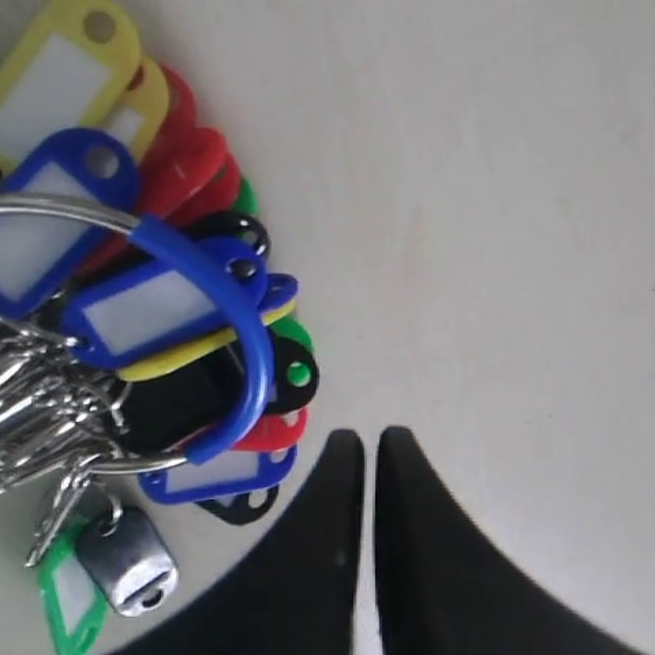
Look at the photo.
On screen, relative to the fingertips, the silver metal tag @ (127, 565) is lower.
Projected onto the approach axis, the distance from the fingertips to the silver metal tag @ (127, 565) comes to 0.05 m.
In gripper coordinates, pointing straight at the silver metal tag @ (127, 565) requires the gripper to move down.
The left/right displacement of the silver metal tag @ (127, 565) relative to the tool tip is 0.07 m left.
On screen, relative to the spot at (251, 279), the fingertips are lower.
